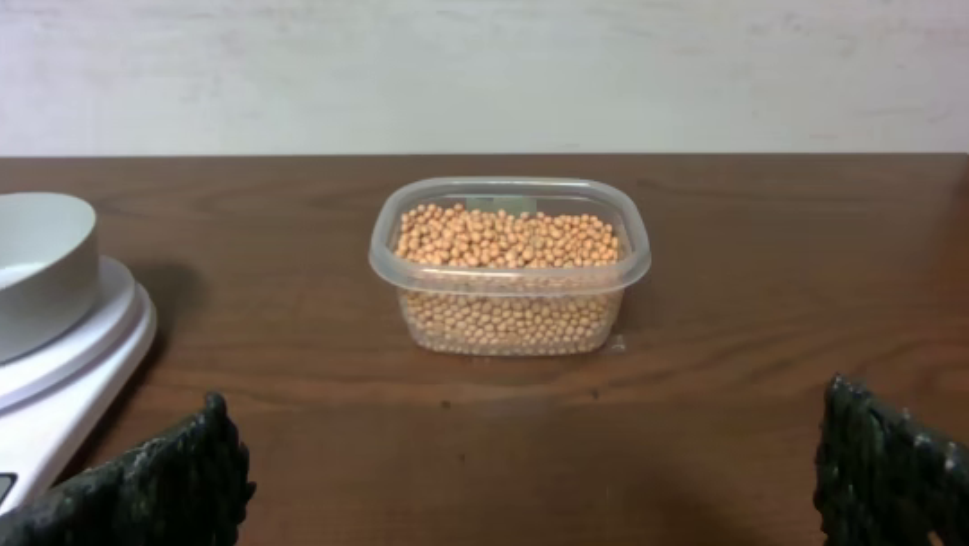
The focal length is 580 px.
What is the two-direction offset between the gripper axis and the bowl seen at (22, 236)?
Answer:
27.8 cm left, 5.8 cm down
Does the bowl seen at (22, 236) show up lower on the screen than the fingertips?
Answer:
no
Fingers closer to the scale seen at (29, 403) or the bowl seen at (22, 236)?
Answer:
the scale
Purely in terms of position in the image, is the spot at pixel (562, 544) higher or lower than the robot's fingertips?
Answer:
lower
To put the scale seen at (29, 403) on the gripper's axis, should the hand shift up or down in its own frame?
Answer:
down
